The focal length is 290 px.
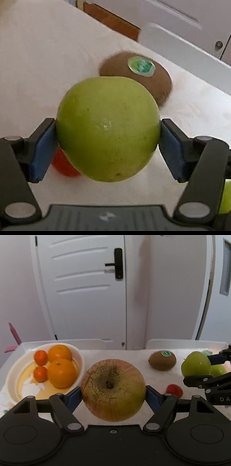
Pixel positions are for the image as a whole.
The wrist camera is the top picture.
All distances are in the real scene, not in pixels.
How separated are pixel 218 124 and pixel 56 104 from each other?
5.61 inches

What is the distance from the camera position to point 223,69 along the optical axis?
0.25 m

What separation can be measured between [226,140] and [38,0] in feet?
0.85

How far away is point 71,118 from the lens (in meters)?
0.12

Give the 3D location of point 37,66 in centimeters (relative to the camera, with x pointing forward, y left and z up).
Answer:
(27.0, 7.3, 4.5)

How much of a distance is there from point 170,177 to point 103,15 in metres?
1.41

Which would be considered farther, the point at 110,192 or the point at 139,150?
the point at 110,192

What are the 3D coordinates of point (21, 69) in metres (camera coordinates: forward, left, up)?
(0.265, 0.088, 0.041)

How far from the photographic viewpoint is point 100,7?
1.53 meters

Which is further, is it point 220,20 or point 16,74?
point 220,20

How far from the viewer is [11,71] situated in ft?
0.86

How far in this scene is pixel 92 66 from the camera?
27.7 cm

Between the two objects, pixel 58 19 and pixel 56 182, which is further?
pixel 58 19

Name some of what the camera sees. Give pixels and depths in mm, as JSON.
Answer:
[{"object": "green apple", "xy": [108, 128], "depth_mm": 120}, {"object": "table", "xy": [22, 68], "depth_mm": 266}]

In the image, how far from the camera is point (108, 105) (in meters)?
0.12

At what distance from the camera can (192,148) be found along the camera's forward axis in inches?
4.13

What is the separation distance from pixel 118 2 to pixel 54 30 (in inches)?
48.52

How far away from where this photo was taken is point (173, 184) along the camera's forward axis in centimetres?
21.9
